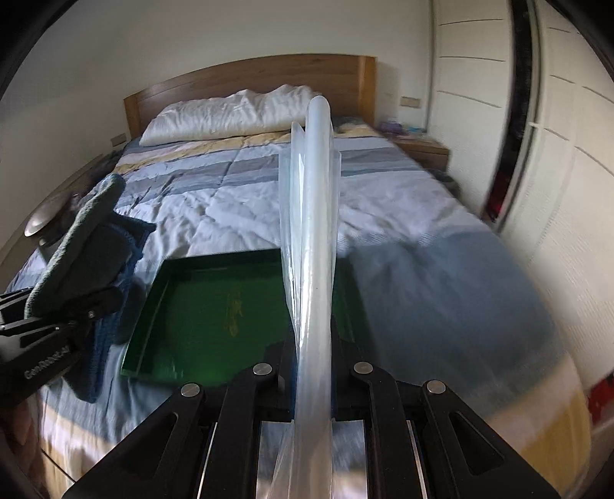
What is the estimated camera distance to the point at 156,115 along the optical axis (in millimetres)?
1215

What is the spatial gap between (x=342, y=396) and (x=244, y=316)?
28.6 cm

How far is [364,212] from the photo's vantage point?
51.3 centimetres

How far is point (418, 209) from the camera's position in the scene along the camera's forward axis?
20.33 inches

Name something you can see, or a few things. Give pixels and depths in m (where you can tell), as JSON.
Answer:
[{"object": "green tray", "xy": [215, 307], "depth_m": 0.342}, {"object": "blue towel", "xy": [111, 330]}, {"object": "folded clear plastic bag", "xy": [311, 215]}, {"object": "wooden headboard", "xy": [249, 76], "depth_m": 1.171}, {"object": "white pillow", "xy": [230, 115], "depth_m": 1.005}, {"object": "striped bedcover", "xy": [230, 184], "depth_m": 0.668}]

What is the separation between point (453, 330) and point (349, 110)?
159.7 centimetres

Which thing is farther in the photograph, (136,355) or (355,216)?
(355,216)

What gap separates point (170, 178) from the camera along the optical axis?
0.769 m

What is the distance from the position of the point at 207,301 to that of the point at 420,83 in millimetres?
2012

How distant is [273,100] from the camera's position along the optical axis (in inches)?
40.14

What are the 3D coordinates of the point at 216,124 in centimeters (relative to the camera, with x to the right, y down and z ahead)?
(-47.9, -71.6, 101.4)

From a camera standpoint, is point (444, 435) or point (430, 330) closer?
point (444, 435)

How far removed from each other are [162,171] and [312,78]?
3.661 feet

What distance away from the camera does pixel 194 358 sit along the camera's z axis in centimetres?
27.7

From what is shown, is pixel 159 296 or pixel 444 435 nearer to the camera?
pixel 444 435

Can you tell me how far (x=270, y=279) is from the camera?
0.381 metres

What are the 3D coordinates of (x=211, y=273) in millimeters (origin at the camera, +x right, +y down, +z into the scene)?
(-169, 18, 391)

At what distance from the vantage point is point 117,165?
1050 millimetres
